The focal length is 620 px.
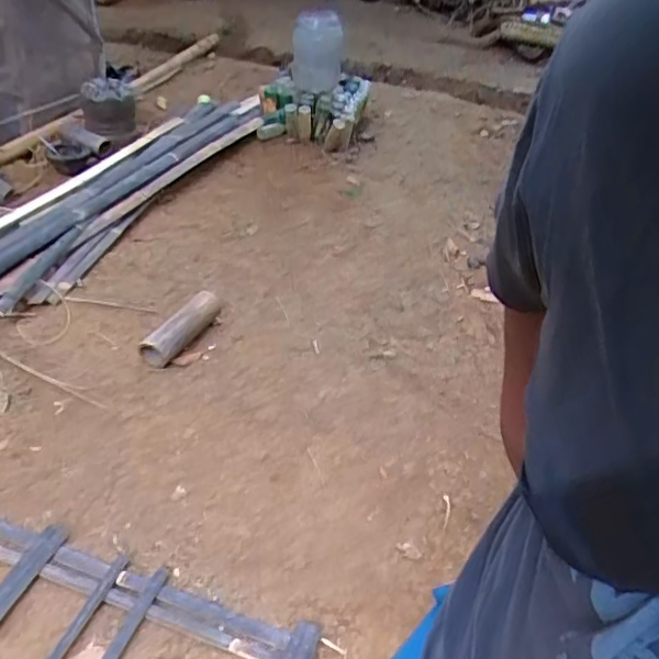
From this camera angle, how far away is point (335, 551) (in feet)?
4.550

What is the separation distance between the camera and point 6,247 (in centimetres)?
205.3

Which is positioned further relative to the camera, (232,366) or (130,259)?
(130,259)

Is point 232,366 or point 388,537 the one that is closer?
point 388,537

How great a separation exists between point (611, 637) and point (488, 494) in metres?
1.402

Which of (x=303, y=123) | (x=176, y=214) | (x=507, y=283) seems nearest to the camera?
(x=507, y=283)

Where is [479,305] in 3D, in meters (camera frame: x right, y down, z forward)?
(0.508, -0.080, 2.096)

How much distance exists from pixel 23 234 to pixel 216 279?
2.222 ft

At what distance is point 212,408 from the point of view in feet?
5.571

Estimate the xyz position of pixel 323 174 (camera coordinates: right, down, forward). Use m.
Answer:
(-0.024, -0.626, 2.491)

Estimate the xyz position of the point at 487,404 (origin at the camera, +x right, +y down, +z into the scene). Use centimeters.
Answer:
(45.1, 21.5, 177.1)

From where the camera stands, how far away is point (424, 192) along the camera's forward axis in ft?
8.486

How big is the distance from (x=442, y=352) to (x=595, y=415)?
68.35 inches

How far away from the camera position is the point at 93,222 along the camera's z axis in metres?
2.154

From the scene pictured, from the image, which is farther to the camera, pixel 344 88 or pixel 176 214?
pixel 344 88

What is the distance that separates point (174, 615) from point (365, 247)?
139.5cm

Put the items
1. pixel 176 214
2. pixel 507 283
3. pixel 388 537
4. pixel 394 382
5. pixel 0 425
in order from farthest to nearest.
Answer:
pixel 176 214
pixel 394 382
pixel 0 425
pixel 388 537
pixel 507 283

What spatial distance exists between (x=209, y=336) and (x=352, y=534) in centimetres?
74.4

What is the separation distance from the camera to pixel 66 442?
157.2 cm

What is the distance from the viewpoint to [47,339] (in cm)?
179.4

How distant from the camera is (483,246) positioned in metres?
2.462

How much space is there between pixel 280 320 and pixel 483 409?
68.0 centimetres

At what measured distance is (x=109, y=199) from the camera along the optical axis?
2.201 metres
